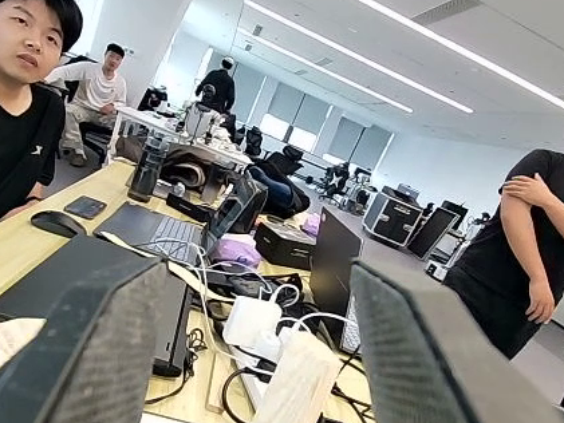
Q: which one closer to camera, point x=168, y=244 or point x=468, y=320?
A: point x=468, y=320
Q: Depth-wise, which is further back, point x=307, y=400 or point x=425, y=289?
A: point x=307, y=400
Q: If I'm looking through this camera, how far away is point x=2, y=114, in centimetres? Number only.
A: 93.5
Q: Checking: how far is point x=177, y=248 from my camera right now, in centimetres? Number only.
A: 99.8
